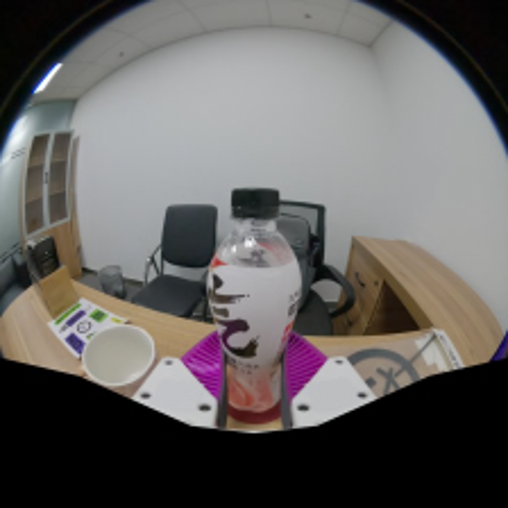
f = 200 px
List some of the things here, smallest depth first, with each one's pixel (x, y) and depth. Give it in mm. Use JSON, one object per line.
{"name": "white paper cup", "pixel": [116, 357], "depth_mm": 170}
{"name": "black office chair", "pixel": [300, 223], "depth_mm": 828}
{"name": "black backpack", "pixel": [295, 230], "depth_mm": 838}
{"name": "black office chair", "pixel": [189, 230], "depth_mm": 1185}
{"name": "transparent plastic bag", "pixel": [112, 282], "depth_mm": 1458}

